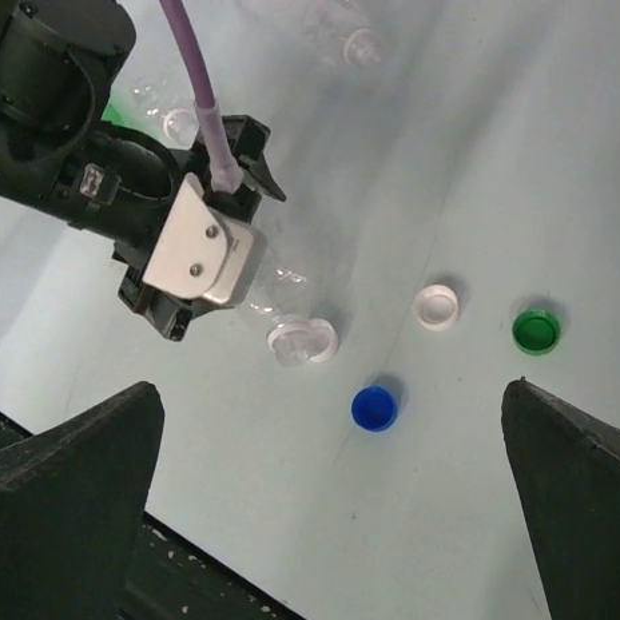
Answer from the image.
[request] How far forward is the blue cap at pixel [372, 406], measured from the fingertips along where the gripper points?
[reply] 12.7 cm
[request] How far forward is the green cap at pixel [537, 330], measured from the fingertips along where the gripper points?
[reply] 15.6 cm
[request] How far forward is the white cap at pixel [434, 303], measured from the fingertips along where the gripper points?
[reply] 19.1 cm
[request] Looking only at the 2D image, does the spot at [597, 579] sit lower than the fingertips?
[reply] yes
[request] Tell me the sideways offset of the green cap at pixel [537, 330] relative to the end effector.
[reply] 13.7 cm to the right
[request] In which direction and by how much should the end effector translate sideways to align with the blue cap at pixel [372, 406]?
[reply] 2.8 cm to the right
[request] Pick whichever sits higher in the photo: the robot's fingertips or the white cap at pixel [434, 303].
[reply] the white cap at pixel [434, 303]
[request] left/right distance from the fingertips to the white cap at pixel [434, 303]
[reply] 7.4 cm to the right
